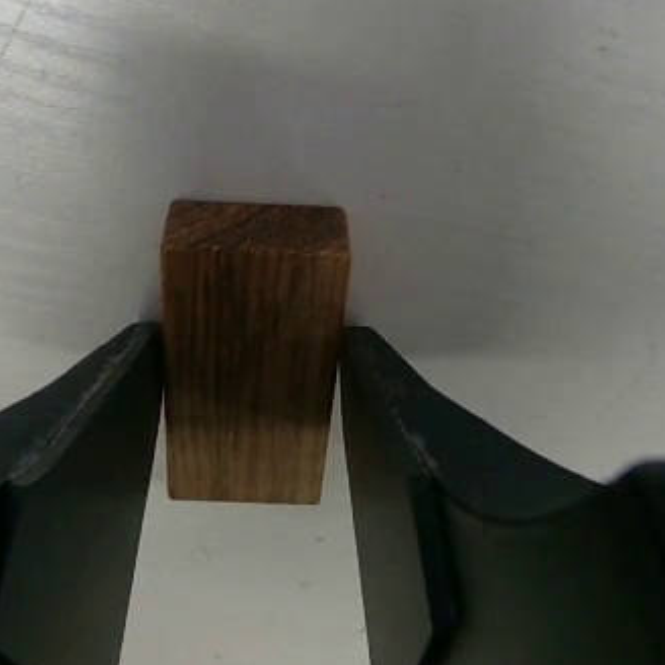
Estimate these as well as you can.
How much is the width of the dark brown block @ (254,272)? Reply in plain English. The estimated width of the dark brown block @ (254,272) is 2.8cm.
